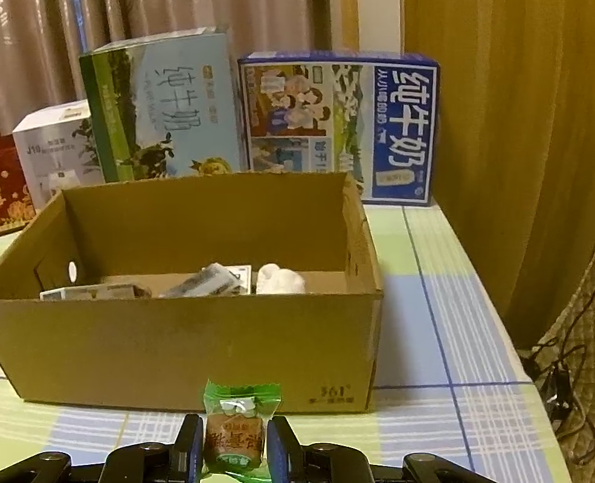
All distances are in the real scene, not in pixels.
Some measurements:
Calculate the distance from the spot at pixel 253,162 to the spot at pixel 384,12. 15.1 in.
For my depth test, please say which of the spot at pixel 169,376 and the spot at pixel 332,274 is the farther object. The spot at pixel 332,274.
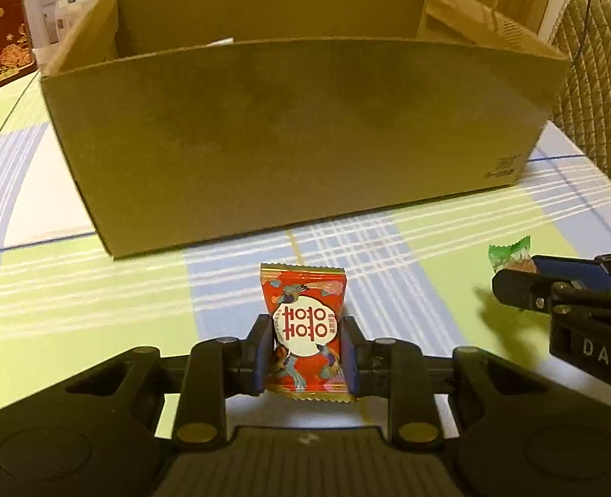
Calculate the distance from the spot at pixel 408,371 to the spot at pixel 462,44. 7.0 in.
For my depth test, please say which of the spot at pixel 397,210 and the spot at pixel 306,202 is the farther object. The spot at pixel 397,210.
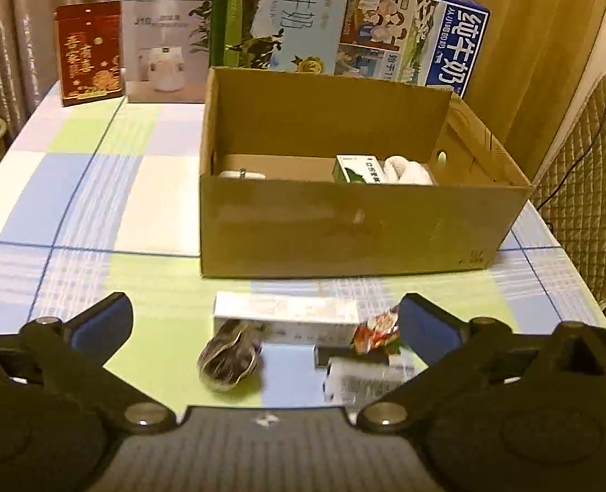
Calculate the distance from the spot at pixel 315,201 to the spot at pixel 10,299. 12.5 in.
